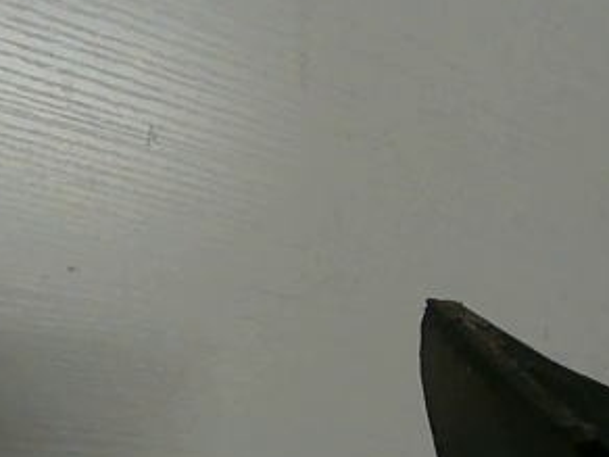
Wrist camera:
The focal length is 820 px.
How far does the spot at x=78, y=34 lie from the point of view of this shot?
It's roughly 26.0 cm from the lens.
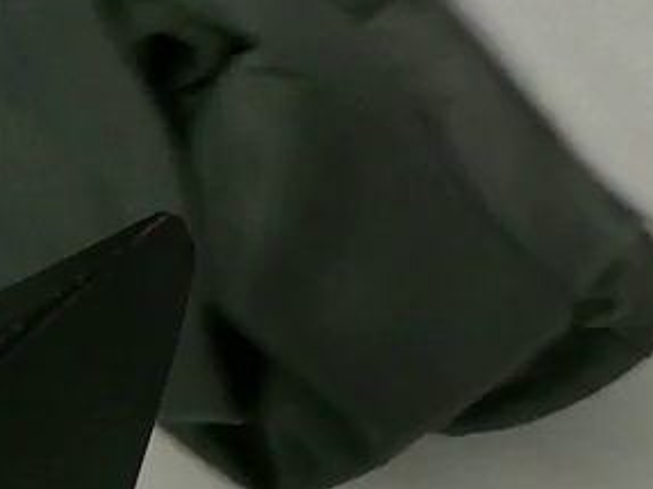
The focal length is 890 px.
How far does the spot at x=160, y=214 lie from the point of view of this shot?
It's roughly 14.7 cm from the lens.
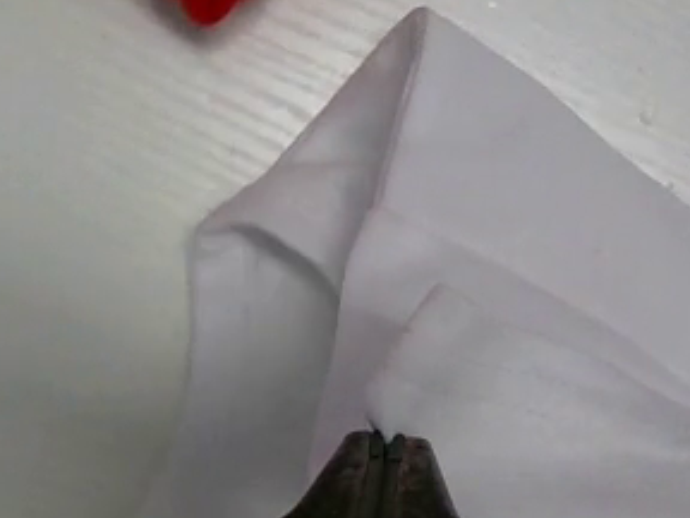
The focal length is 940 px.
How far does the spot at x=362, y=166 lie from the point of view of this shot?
It's roughly 23.0 cm from the lens.
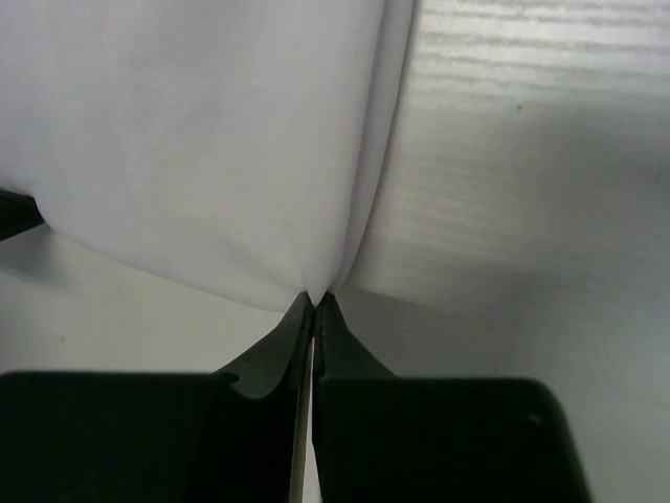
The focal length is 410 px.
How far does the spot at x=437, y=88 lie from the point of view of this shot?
It's roughly 11.9 cm from the lens.
